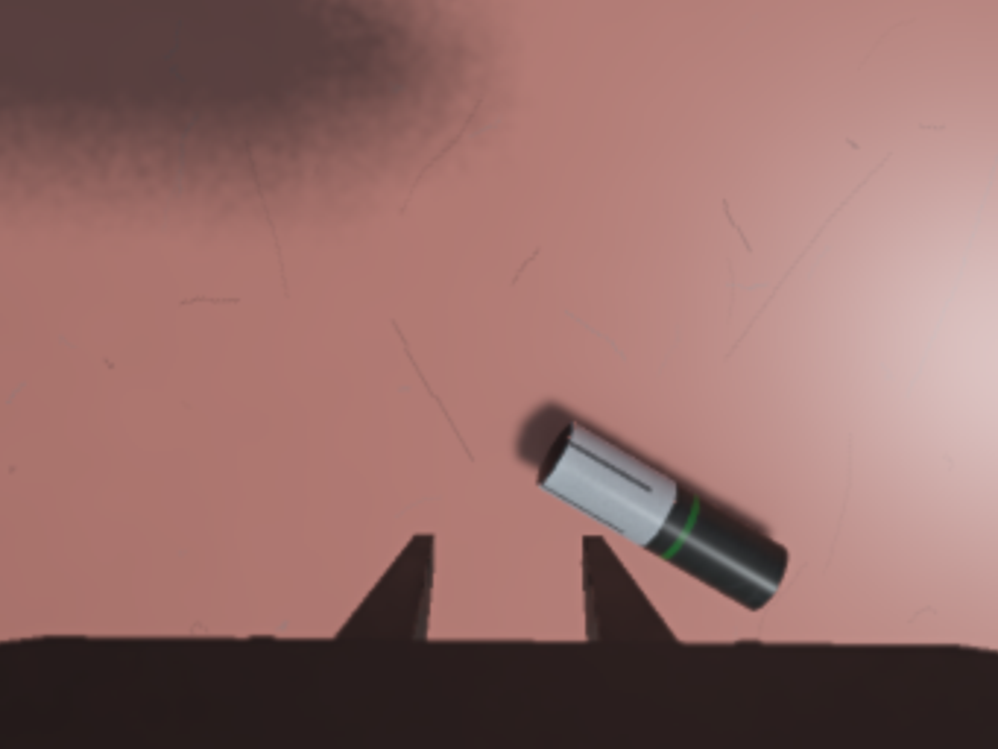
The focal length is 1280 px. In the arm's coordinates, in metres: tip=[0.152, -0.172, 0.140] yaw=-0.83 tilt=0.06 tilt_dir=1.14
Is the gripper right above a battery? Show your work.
Battery: pixel (662, 516)
Where the gripper would land: (527, 304)
Gap right in the picture ~ 0.027 m
Gap up in the picture ~ -0.037 m
Picture right, in the arm's axes = (cos(yaw), sin(yaw)) = (cos(-0.83), sin(-0.83)) = (0.675, -0.738)
Picture up, in the arm's axes = (-sin(yaw), cos(yaw)) = (0.738, 0.675)
Move = gap right * picture right + gap up * picture up = 0.027 * (0.675, -0.738) + (-0.037) * (0.738, 0.675) = (-0.009, -0.045) m
Target = tip + move = (0.152, -0.172) + (-0.009, -0.045) = (0.143, -0.217) m
Length of the move = sqrt((-0.009)**2 + (-0.045)**2) = 0.046 m
Lined up (within 0.02 m)? 0.046 >= 0.02, so no
